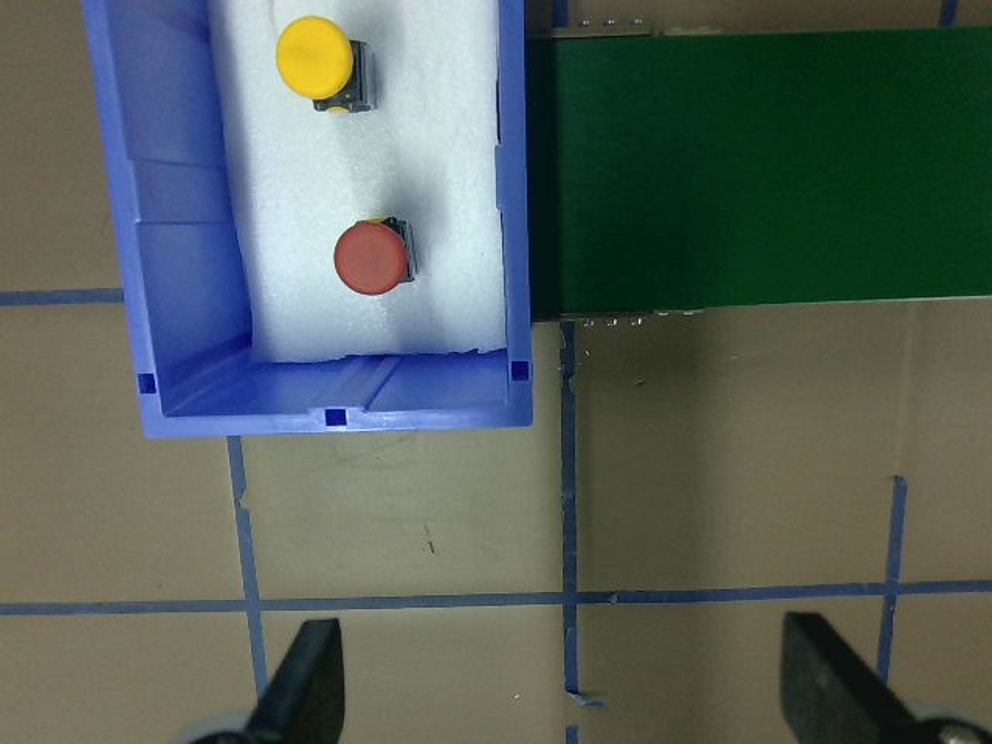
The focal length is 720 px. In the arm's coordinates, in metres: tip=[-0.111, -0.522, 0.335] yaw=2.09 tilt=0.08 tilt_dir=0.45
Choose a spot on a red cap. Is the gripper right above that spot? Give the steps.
Red cap: pixel (369, 254)
Spot straight below the gripper: (529, 409)
Offset right in the image ≈ -0.082 m
Offset up in the image ≈ 0.079 m
Image right, in the arm's axes = (cos(yaw), sin(yaw)) = (cos(2.09), sin(2.09)) = (-0.496, 0.868)
Image up, in the arm's axes = (-sin(yaw), cos(yaw)) = (-0.868, -0.496)
Move = offset right × image right + offset up × image up = -0.082 × (-0.496, 0.868) + 0.079 × (-0.868, -0.496) = (-0.028, -0.110) m
New position = tip + move = (-0.111, -0.522) + (-0.028, -0.110) = (-0.139, -0.632) m
Distance to move = √((-0.028)² + (-0.110)²) = 0.114 m
Lined up (within 0.02 m)? 0.114 ≥ 0.02, so no
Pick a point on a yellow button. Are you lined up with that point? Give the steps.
Yellow button: pixel (315, 61)
Spot straight below the gripper: (529, 409)
Offset right in the image ≈ -0.102 m
Offset up in the image ≈ 0.175 m
Image right, in the arm's axes = (cos(yaw), sin(yaw)) = (cos(2.09), sin(2.09)) = (-0.496, 0.868)
Image up, in the arm's axes = (-sin(yaw), cos(yaw)) = (-0.868, -0.496)
Move = offset right × image right + offset up × image up = -0.102 × (-0.496, 0.868) + 0.175 × (-0.868, -0.496) = (-0.101, -0.175) m
New position = tip + move = (-0.111, -0.522) + (-0.101, -0.175) = (-0.212, -0.697) m
Distance to move = √((-0.101)² + (-0.175)²) = 0.202 m
Lined up (within 0.02 m)? 0.202 ≥ 0.02, so no
